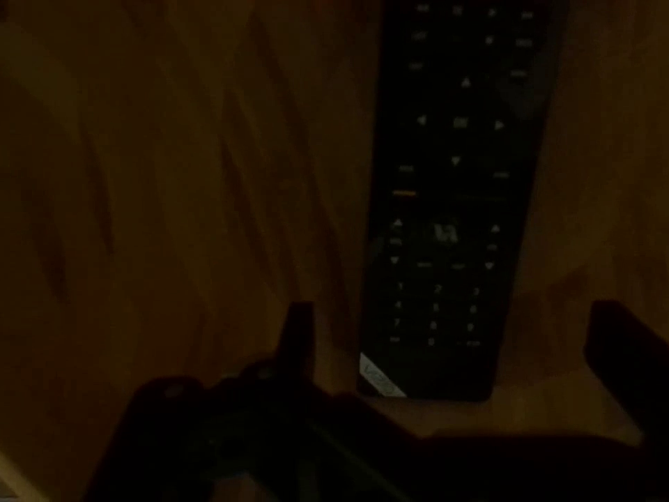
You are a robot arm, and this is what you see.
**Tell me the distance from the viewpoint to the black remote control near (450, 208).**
approximately 181 mm

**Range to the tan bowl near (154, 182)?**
approximately 176 mm

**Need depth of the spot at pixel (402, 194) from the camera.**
approximately 180 mm

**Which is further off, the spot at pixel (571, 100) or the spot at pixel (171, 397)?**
the spot at pixel (571, 100)

